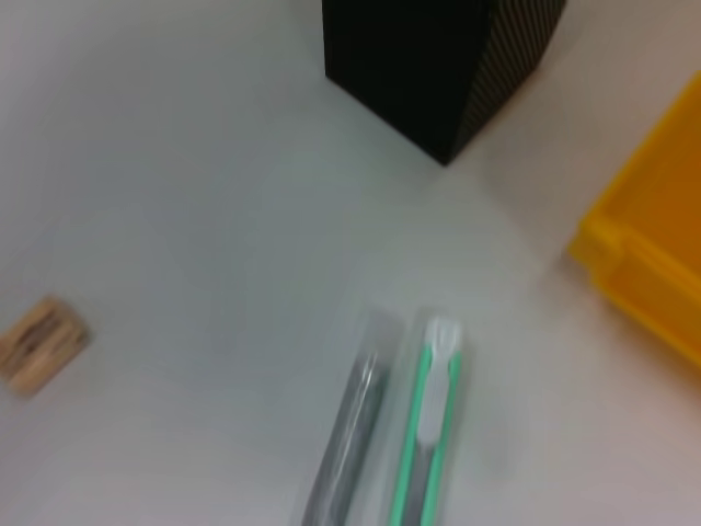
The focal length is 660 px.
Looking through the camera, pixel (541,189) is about 28.6 cm away.
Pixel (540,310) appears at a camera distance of 26.7 cm.
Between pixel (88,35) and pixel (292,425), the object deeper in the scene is pixel (88,35).
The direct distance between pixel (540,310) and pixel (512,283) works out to 1.6 cm.
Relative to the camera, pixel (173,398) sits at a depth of 25.2 cm.
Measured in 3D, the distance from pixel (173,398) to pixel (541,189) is 17.3 cm.
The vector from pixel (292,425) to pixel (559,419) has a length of 10.0 cm.
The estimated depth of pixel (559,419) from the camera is 25.2 cm.
